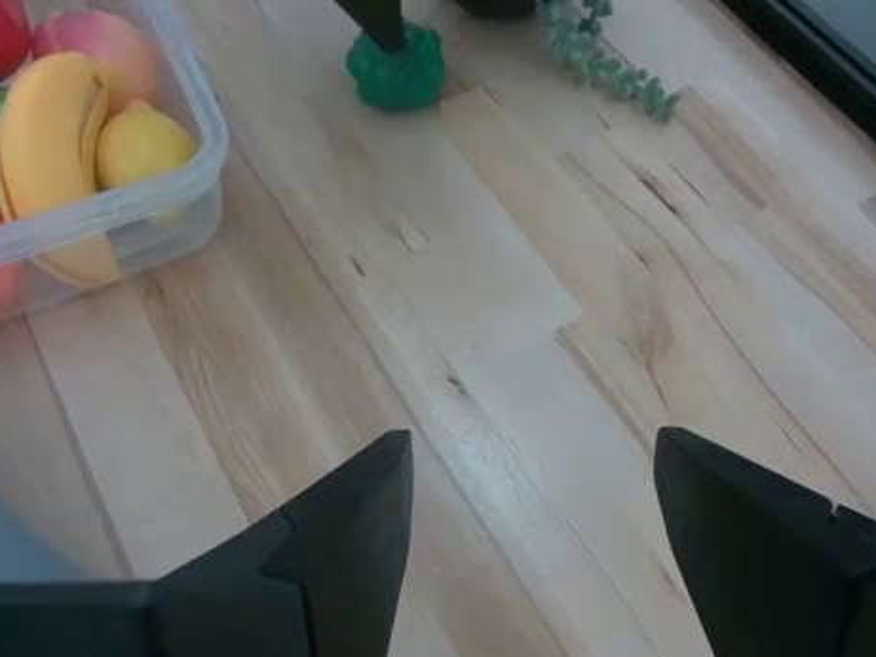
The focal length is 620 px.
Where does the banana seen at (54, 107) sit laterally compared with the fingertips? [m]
left: 0.180 meters
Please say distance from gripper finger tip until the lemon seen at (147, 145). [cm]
24.2 centimeters
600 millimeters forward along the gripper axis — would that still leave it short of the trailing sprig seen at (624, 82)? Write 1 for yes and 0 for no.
0
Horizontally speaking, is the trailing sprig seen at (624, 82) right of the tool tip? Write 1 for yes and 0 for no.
1
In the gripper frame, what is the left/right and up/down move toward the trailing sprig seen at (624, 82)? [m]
right: 0.074 meters / up: 0.074 meters
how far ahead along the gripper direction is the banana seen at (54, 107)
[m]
0.166 meters
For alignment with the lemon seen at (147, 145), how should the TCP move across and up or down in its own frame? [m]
left: 0.153 meters / up: 0.044 meters
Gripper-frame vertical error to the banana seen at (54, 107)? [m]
up: 0.059 meters
